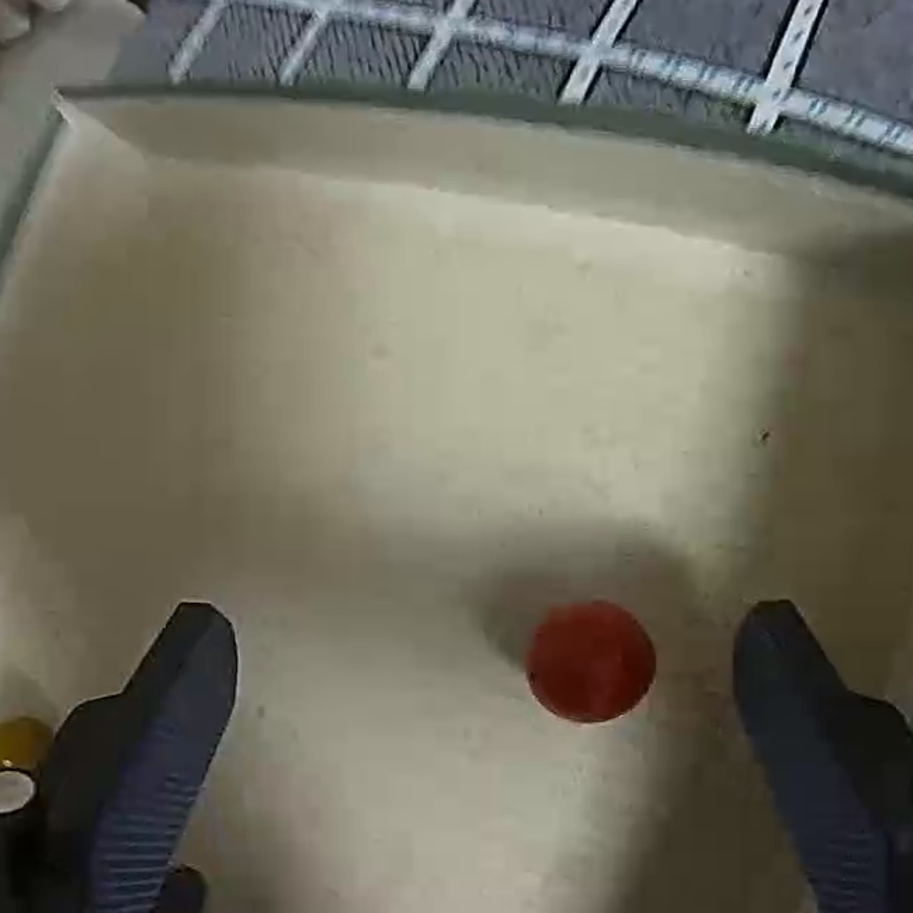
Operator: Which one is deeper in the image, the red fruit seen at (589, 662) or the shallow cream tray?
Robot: the shallow cream tray
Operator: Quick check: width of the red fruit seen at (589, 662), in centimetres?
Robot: 2.1 centimetres
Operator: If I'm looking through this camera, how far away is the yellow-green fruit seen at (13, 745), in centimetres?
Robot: 17.6 centimetres
